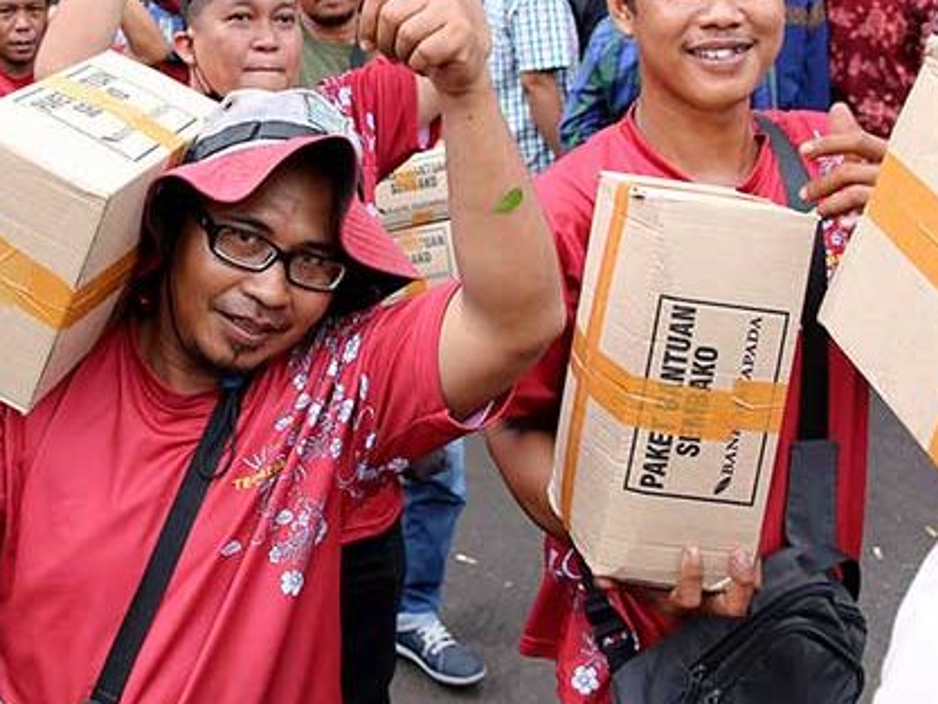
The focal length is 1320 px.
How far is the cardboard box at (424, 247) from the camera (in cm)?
334.8
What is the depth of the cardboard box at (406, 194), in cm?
334.0
